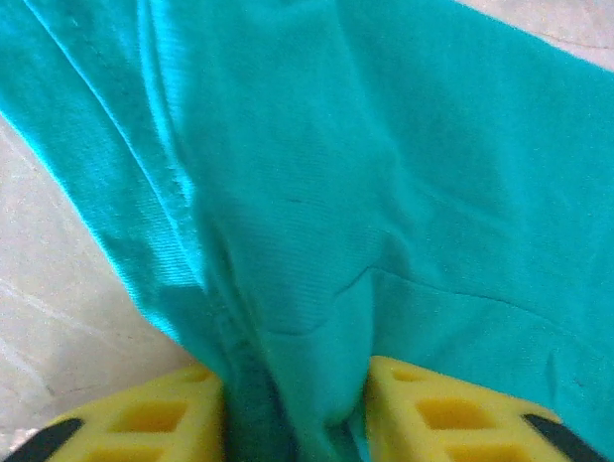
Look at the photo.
**Find the distance between the t-shirt @ (383,168) and the camera. A rough figure will do. Answer in a sentence.**
It's roughly 0.10 m from the lens.

**Estimate the real-world distance between the spot at (488,68) and the spot at (89,217). A rough figure will do. Tell me briefly.**
Approximately 0.11 m.

**From where the camera sits, does the spot at (513,234) lie nearer than the spot at (298,231)? Return a boolean.**
False

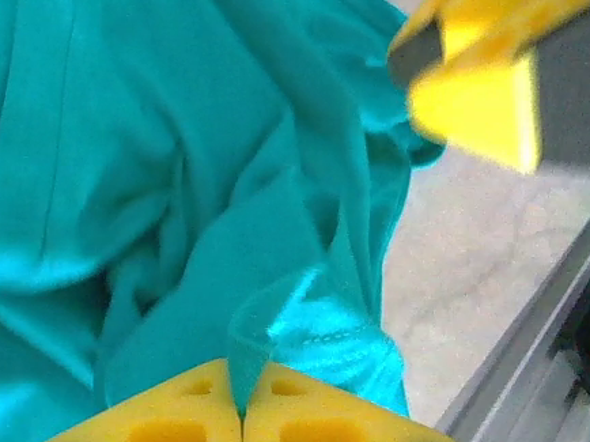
**Find the distance between the rail @ (545,366) and the camera. A rough figure will do. Answer in a sentence.**
It's roughly 0.36 m from the lens.

**Estimate the real-world distance between the spot at (310,411) and the rail @ (545,366). A rough figure will do. Tell me briefly.**
Approximately 0.33 m.

**From where the camera sits, does the spot at (316,104) lie nearer than the spot at (437,328)? Return a boolean.**
True

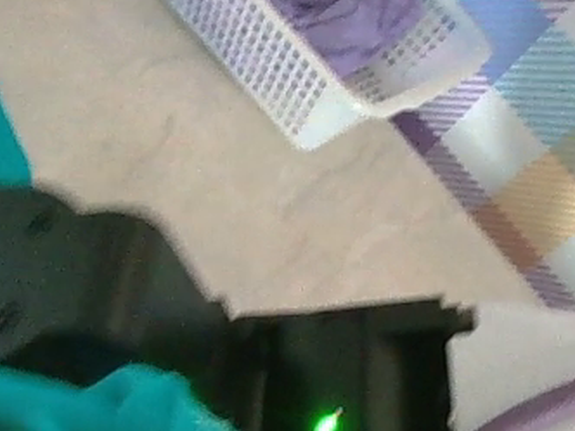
**Find the distance between the spot at (111,321) and the camera. A rough figure will do. Answer in a sentence.**
It's roughly 0.14 m from the lens.

**Estimate the real-world distance between the basket @ (286,56) and the spot at (142,33). A rough figure will do. Tell me briefly.**
Approximately 0.15 m.

**From where the camera sits, does the spot at (562,180) lie nearer than the spot at (219,232)? Return a boolean.**
False

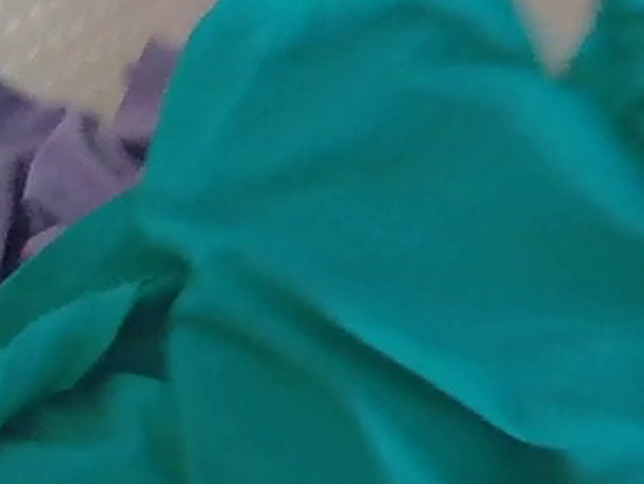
**Find the distance between the t-shirt @ (424,343) and the camera. A rough figure will do. Answer in a sentence.**
It's roughly 0.18 m from the lens.

**Estimate the real-world distance between the spot at (300,140) and the t-shirt @ (424,343). A rough figure will do. Tell me briefly.**
Approximately 0.08 m.

**From where the camera sits, does the spot at (602,194) lie nearer than the spot at (176,160)? Return a boolean.**
True

